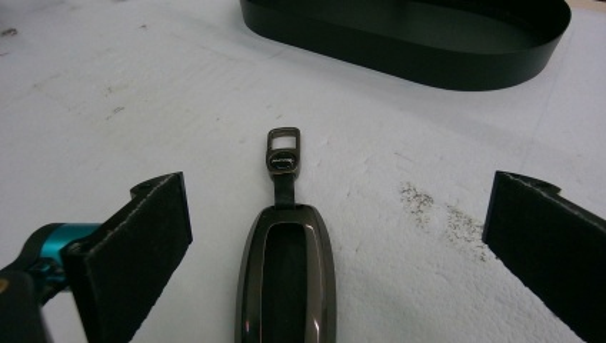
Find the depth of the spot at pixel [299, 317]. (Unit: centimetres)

12.3 centimetres.

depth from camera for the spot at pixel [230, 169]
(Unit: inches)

7.5 inches.

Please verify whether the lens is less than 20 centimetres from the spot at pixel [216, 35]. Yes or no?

No.

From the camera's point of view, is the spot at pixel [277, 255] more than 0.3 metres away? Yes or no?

No.

